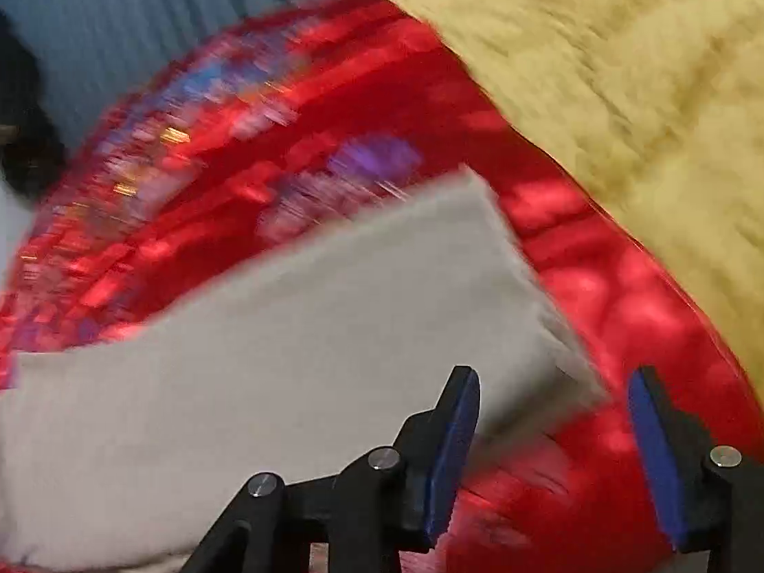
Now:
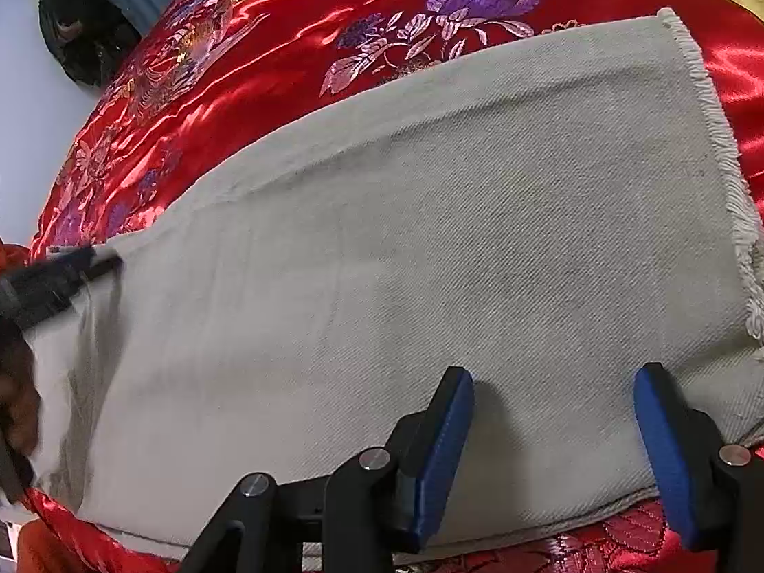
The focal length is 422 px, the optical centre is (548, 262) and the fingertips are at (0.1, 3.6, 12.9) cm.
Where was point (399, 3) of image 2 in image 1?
[307, 162]
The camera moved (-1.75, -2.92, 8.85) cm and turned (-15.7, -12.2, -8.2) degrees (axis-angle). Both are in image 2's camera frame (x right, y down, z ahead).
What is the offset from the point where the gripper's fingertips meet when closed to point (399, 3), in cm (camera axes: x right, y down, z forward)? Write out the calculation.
Match in image 1: (307, 162)
Lens distortion: too large to triangulate
Depth ≈ 20.5 cm
Right of the camera ≈ -8.9 cm
Down from the camera ≈ -15.4 cm
Offset = (right, down, depth) - fingertips = (-8.9, -15.4, 20.5) - (0.1, 3.6, 12.9) = (-9.0, -19.0, 7.6) cm
Between the fingers? no
